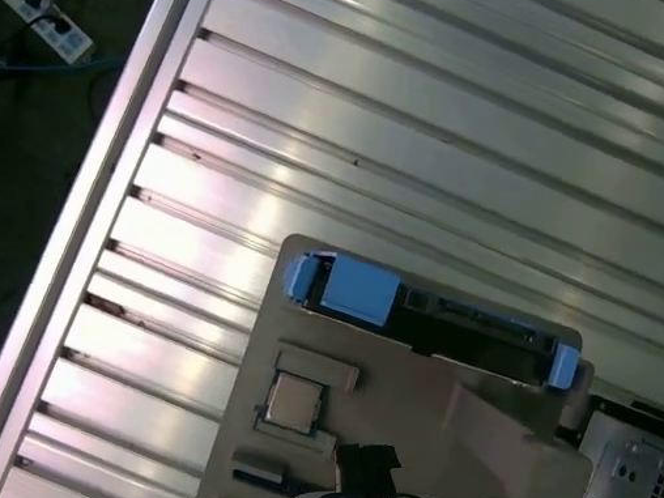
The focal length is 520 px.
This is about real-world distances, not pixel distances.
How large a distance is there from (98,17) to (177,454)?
116.0 cm

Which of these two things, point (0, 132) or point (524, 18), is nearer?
point (524, 18)

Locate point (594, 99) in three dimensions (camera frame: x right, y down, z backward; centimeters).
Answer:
(18.6, -10.6, -37.1)

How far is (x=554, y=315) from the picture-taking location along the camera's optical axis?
36.0cm

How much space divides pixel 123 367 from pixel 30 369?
63mm

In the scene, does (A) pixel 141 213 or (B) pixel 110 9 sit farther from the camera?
(B) pixel 110 9

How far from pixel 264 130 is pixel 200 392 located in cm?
18.6

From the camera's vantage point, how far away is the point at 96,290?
35.1cm

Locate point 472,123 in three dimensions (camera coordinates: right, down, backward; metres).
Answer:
(0.098, -0.088, -0.367)

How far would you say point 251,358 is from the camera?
34.3cm

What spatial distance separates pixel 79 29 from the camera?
117.1 centimetres

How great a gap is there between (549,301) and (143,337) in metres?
0.282

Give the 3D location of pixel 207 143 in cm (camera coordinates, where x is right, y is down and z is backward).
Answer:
(-8.6, -7.3, -36.1)

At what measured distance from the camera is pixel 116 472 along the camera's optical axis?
0.345 m

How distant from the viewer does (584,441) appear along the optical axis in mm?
347

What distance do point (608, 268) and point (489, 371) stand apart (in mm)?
214

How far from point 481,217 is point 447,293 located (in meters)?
0.059

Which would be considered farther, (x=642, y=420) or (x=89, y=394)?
(x=89, y=394)

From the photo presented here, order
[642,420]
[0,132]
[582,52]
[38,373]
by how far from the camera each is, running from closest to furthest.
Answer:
[642,420]
[38,373]
[582,52]
[0,132]

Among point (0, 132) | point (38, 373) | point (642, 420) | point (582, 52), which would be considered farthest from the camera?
point (0, 132)

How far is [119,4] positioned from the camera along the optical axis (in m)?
1.199

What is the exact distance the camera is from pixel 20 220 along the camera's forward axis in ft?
3.830

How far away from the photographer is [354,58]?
368mm
